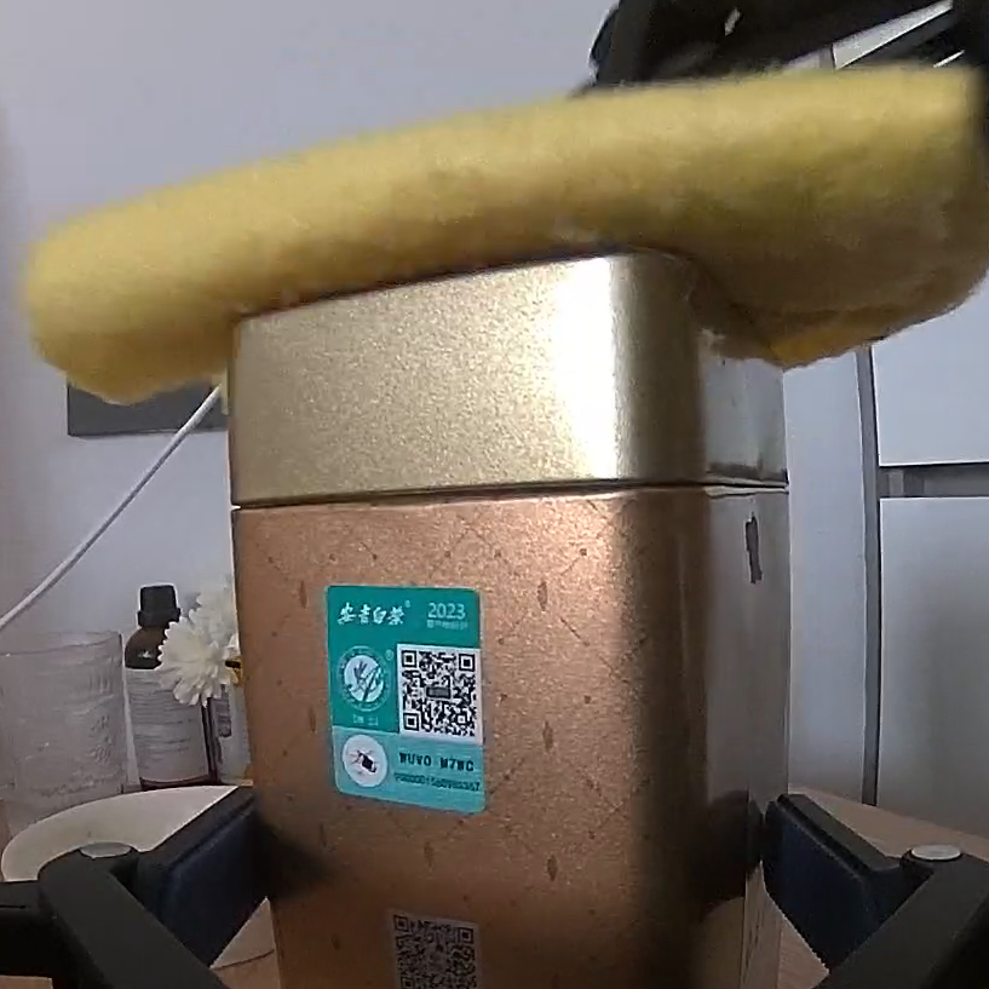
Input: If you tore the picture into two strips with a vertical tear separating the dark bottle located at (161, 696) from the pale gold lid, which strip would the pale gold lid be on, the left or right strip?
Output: Right.
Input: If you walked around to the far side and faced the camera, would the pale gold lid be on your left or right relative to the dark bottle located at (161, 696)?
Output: Left.
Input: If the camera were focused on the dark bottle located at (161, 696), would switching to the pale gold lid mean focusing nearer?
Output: Yes.
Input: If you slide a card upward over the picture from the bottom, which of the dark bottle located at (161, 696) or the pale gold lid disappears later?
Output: The pale gold lid.
